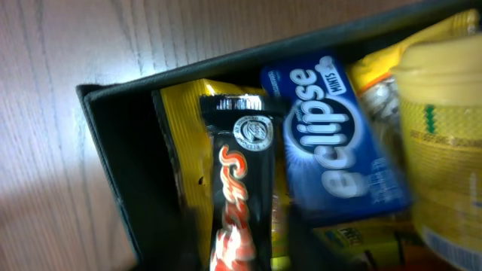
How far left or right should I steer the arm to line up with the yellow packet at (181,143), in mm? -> Left: 28mm.
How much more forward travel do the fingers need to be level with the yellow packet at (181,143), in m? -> Approx. 0.035m.
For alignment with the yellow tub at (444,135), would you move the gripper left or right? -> Right.
